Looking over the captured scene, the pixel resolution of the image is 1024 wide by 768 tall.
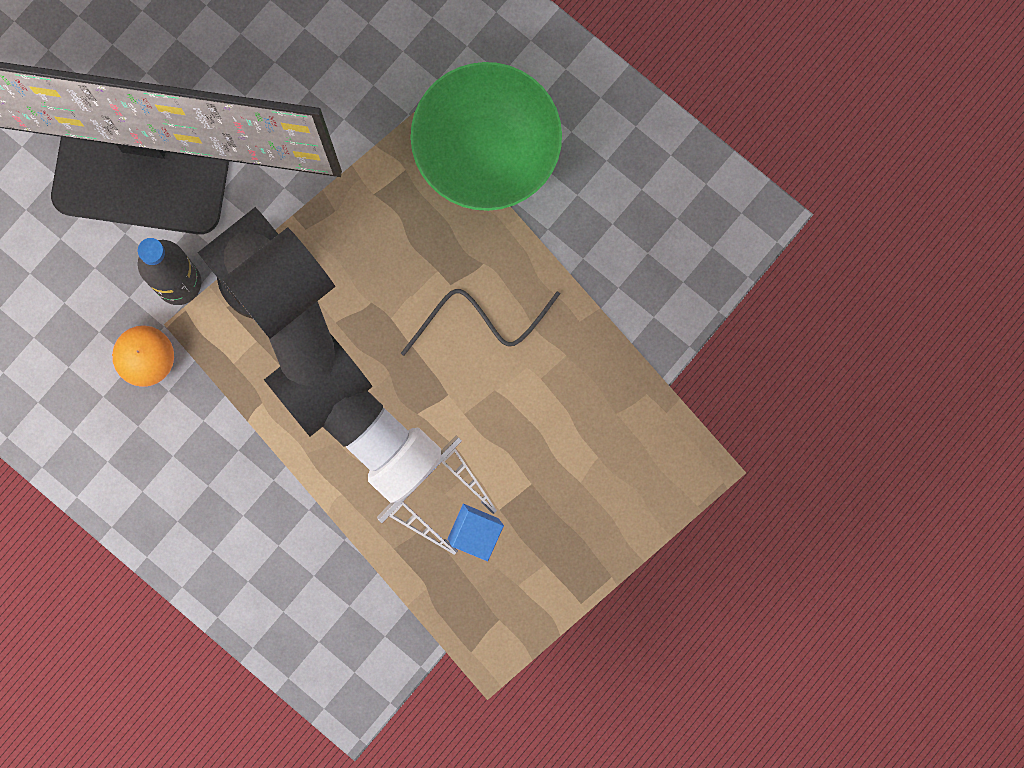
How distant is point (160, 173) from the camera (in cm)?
296.0

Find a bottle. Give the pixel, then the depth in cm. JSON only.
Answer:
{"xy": [168, 271], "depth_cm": 278.3}

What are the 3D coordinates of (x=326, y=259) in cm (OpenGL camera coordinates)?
(-23.9, 16.1, -295.5)

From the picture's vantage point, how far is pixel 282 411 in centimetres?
293.1

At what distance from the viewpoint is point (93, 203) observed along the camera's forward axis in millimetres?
2955

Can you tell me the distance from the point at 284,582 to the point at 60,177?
1.963 ft

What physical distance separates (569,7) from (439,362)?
90.2 centimetres

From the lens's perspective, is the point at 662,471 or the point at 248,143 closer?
the point at 248,143

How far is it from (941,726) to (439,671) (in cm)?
76.7

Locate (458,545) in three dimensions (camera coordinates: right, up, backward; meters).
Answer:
(-0.060, -0.181, -2.568)

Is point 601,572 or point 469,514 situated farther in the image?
point 601,572

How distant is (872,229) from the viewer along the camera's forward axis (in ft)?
11.725

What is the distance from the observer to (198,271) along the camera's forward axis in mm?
2943

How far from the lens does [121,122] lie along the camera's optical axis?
2730 mm

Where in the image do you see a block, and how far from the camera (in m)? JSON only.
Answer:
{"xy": [475, 532], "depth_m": 2.569}

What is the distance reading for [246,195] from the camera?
296.6 centimetres

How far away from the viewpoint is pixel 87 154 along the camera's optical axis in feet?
9.719

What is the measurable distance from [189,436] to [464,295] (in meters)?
0.395

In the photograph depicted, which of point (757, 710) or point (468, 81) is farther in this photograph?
point (757, 710)
